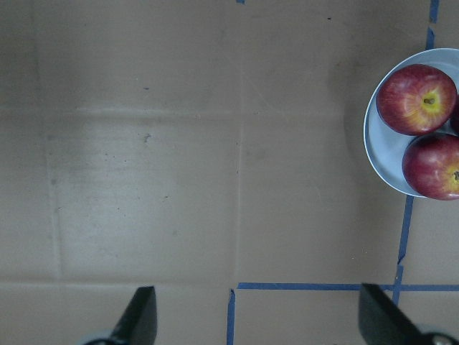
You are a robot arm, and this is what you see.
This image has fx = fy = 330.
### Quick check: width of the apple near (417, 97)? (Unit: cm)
7.6 cm

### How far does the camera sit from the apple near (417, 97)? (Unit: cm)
35.2 cm

